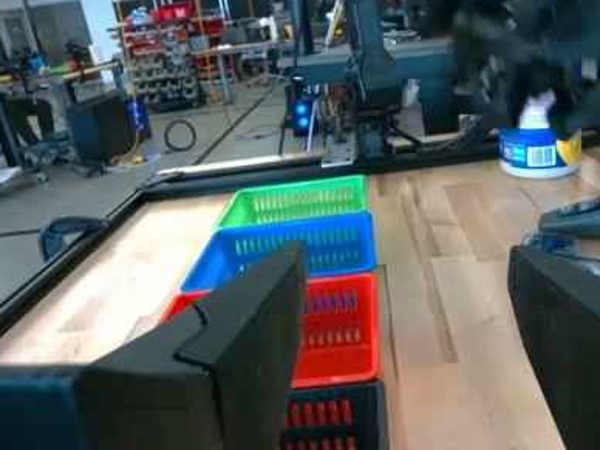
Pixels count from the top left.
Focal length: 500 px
**Question:** Work out how far the gripper fingertips are from the red basket seen at (344,316).
Options: 89 mm | 306 mm | 48 mm | 165 mm
**Answer:** 306 mm

**Question:** Q: how far are the fingertips from the black basket seen at (336,413)?
Options: 107 mm | 57 mm | 201 mm
**Answer:** 201 mm

